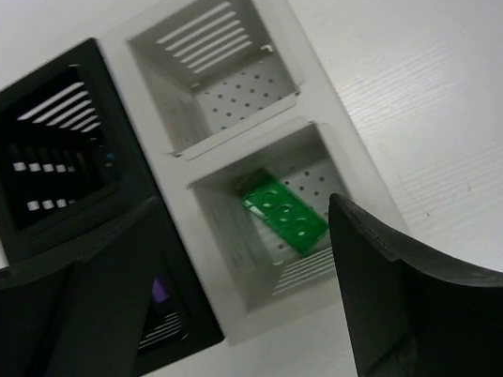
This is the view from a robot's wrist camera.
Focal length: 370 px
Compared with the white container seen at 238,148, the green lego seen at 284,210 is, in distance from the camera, farther.
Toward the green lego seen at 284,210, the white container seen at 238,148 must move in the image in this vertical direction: down.
